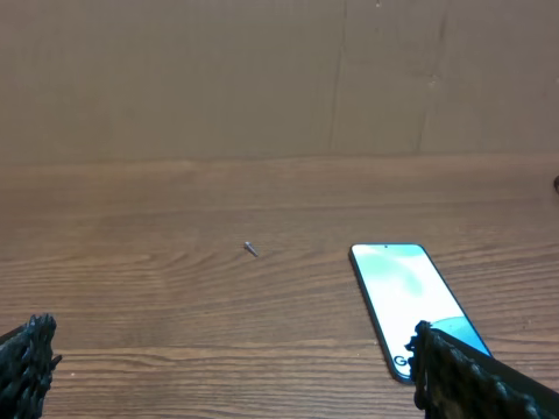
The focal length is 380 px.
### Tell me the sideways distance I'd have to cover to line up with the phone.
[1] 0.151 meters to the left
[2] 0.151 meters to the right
2

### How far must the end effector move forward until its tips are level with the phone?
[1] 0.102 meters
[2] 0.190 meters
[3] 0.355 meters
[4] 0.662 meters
2

